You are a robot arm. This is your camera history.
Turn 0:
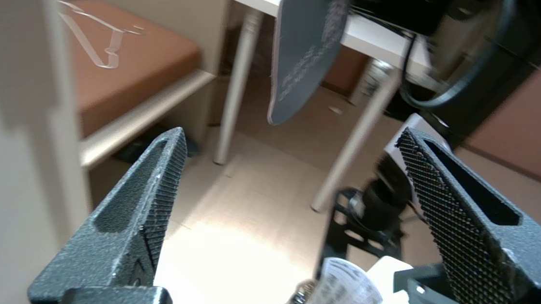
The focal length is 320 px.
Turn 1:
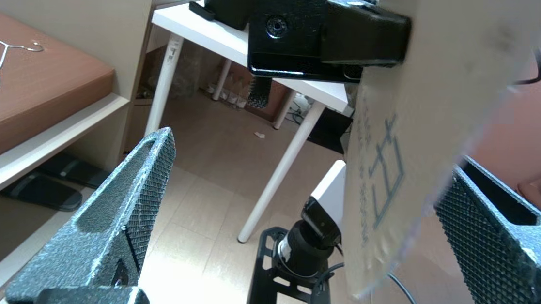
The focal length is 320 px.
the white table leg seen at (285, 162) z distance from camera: 107.8 cm
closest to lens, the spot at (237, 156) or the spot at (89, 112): the spot at (89, 112)
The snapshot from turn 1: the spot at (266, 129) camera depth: 214.8 cm
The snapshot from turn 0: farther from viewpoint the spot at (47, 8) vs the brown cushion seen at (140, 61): the brown cushion seen at (140, 61)
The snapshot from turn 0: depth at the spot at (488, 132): 210.9 cm
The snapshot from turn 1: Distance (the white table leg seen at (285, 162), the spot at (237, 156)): 73.3 cm
